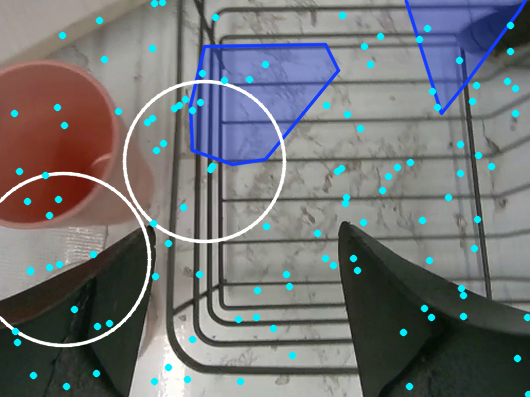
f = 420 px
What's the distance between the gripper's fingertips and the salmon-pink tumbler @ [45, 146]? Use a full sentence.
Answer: The straight-line distance between the gripper tips and the salmon-pink tumbler @ [45, 146] is 7.4 inches.
